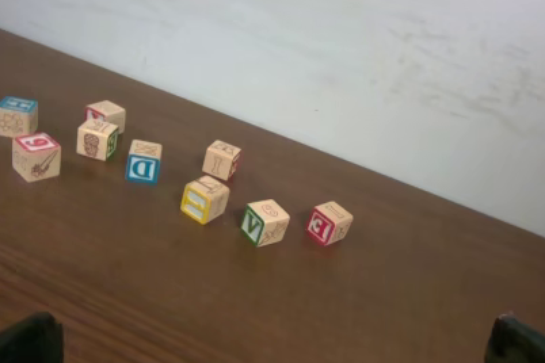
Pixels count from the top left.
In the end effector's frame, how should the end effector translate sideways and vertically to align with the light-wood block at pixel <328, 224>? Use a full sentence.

The in-plane displacement from the gripper axis to the light-wood block at pixel <328, 224> amounts to 5.2 cm right and 14.7 cm down.

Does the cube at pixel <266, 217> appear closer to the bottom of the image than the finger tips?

No.

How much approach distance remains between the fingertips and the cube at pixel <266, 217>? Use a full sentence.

For the fingertips to be even with the cube at pixel <266, 217>, the arm must advance 27.1 cm.

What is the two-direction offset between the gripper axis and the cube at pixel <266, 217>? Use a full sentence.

The in-plane displacement from the gripper axis to the cube at pixel <266, 217> amounts to 0.8 cm left and 12.6 cm down.

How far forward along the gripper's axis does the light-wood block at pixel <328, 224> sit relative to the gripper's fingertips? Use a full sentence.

Counting only the direction the gripper points, the light-wood block at pixel <328, 224> is ahead of the jaw tips by 29.6 cm.

